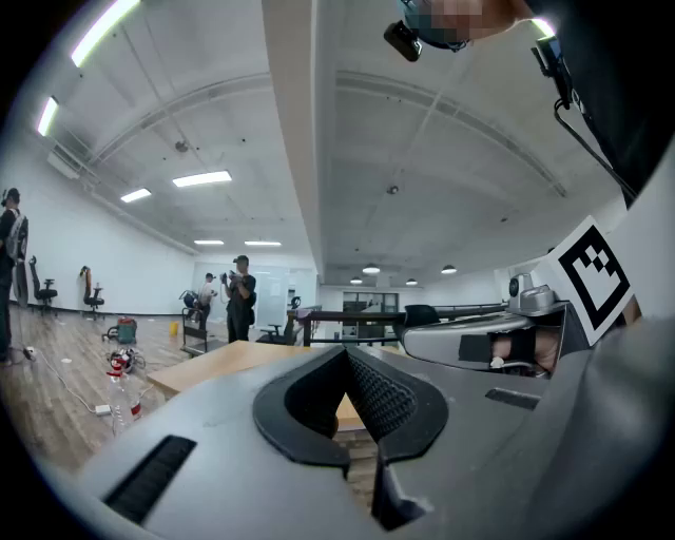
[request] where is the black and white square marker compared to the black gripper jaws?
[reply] the marker is to the right of the black gripper jaws.
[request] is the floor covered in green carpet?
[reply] no, it looks like wood
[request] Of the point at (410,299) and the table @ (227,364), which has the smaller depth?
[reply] The table @ (227,364)
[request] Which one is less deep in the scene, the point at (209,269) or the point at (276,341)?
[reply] The point at (276,341)
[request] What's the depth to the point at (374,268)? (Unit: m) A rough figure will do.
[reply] 4.7 m
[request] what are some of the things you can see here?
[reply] people, office chairs, a wooden tabletop, a plastic bottle, ceiling lights, a black and white marker, a gripper
